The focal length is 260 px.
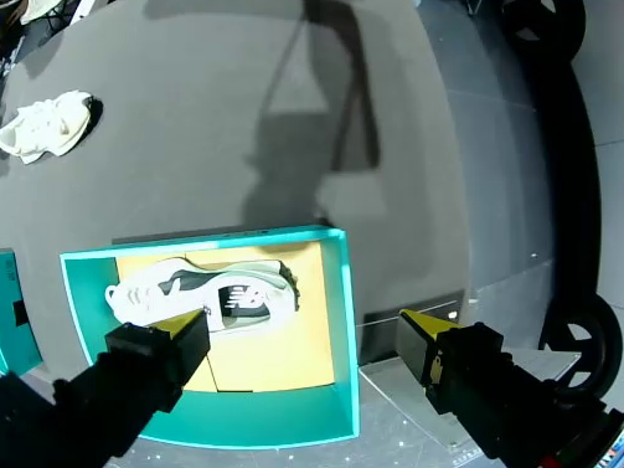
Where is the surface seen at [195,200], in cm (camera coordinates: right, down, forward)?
(-18.2, -5.1, 38.0)

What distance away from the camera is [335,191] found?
0.404 m

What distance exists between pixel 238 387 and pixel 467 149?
1502 mm

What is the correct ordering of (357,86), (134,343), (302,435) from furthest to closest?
1. (357,86)
2. (302,435)
3. (134,343)

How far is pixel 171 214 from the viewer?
0.376 metres

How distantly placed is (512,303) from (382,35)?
1768 mm

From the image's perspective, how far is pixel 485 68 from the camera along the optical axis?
1.226 metres

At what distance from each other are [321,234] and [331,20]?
42.6cm

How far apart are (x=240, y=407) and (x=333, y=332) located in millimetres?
209

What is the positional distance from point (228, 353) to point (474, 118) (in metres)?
1.641

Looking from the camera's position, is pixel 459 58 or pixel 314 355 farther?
pixel 459 58

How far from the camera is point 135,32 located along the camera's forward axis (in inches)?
13.15

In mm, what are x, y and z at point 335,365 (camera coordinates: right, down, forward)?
(37, 214, 388)

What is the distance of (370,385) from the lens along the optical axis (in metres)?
0.427

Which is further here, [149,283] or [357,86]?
[357,86]

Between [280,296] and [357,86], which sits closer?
[280,296]

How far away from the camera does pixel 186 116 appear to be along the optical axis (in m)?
0.368

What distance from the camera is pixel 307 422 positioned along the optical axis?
1.061 feet

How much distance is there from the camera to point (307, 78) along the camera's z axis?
1.268 feet

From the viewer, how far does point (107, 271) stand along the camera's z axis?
336mm

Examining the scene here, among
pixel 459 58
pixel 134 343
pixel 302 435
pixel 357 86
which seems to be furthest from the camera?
pixel 459 58

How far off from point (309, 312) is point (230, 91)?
0.384 m

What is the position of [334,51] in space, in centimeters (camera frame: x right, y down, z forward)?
(3.9, -32.6, 38.8)
